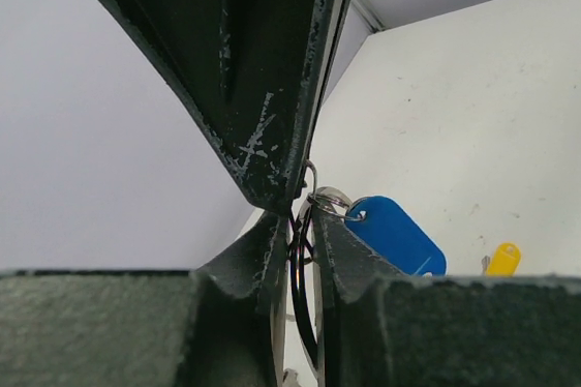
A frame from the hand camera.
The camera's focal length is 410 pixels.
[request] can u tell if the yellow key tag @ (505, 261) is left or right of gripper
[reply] right
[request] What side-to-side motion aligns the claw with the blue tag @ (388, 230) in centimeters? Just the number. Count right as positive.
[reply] 2.8
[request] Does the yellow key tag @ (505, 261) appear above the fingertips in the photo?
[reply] no
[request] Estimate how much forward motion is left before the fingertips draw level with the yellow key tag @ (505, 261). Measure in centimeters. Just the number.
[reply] 9.1
